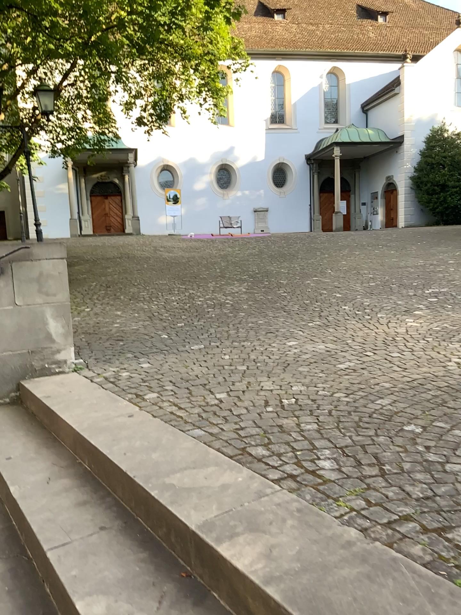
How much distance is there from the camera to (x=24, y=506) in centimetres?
199

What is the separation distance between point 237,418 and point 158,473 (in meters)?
0.66

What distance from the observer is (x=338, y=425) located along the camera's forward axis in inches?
90.7

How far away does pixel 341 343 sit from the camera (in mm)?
4047

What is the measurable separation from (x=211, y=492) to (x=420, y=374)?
1.92m

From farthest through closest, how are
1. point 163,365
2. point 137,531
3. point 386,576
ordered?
point 163,365
point 137,531
point 386,576

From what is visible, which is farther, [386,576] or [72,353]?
[72,353]

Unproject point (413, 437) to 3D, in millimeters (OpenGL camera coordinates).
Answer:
(764, -568, -2131)

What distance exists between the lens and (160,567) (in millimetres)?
1538

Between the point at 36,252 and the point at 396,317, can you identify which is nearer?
the point at 36,252

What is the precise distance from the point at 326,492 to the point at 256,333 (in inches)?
107

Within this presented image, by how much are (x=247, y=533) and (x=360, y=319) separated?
12.4 ft

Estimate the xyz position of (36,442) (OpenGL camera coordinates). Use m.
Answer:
(-0.99, -0.73, -2.63)

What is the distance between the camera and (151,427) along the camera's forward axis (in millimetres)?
2311

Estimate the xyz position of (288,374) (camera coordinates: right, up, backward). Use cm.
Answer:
(36, -46, -318)

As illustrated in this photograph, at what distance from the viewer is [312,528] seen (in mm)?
1435

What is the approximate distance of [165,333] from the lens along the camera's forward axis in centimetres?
436

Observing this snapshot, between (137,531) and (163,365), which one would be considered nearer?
(137,531)

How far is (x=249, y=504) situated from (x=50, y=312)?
2.40 m

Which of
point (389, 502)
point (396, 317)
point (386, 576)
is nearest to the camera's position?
point (386, 576)

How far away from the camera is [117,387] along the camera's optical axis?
306 cm

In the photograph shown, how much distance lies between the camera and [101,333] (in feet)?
14.2

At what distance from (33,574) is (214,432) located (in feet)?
2.81
